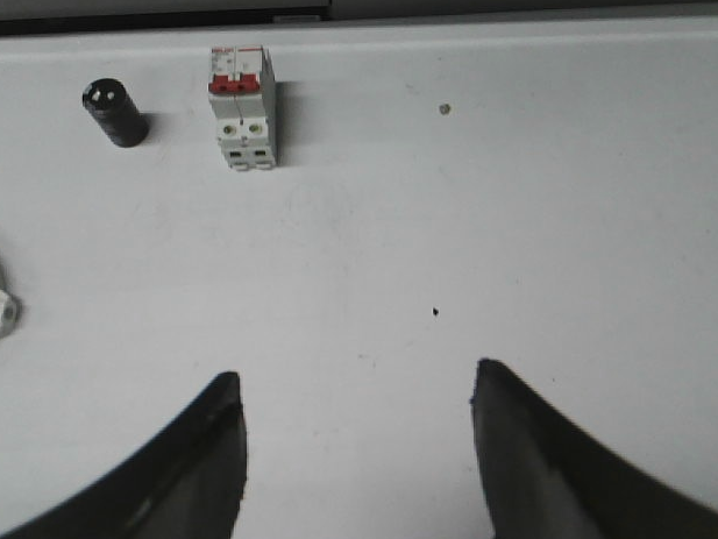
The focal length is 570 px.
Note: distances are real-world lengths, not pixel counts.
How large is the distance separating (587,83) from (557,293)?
0.597ft

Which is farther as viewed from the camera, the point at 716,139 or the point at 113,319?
the point at 716,139

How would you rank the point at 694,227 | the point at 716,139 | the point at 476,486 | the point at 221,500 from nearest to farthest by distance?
the point at 221,500
the point at 476,486
the point at 694,227
the point at 716,139

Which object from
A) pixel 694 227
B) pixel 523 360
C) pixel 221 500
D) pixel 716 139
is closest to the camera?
pixel 221 500

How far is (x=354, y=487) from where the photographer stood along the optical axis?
1.137 feet

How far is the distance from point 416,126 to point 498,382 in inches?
14.34

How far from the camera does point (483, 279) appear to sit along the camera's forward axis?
0.395 metres

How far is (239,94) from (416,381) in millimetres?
218

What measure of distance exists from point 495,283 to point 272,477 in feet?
0.625

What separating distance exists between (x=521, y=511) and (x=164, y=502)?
2.06 inches

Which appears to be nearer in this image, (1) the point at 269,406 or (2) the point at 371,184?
(1) the point at 269,406

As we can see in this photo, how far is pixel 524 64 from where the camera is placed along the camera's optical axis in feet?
1.516

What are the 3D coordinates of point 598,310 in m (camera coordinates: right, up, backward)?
(0.160, -0.027, -0.387)

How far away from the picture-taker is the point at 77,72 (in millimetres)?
460

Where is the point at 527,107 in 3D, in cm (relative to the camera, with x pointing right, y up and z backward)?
(13.2, 12.6, -44.7)

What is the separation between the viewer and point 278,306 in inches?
15.31

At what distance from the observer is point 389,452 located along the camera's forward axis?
0.354 m

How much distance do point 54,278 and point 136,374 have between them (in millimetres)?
94

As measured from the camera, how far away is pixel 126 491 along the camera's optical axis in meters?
0.073

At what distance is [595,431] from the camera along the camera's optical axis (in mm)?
358

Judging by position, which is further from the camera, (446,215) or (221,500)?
(446,215)

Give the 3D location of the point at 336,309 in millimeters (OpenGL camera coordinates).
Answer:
(-15, -27, -388)

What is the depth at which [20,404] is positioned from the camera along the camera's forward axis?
366 millimetres
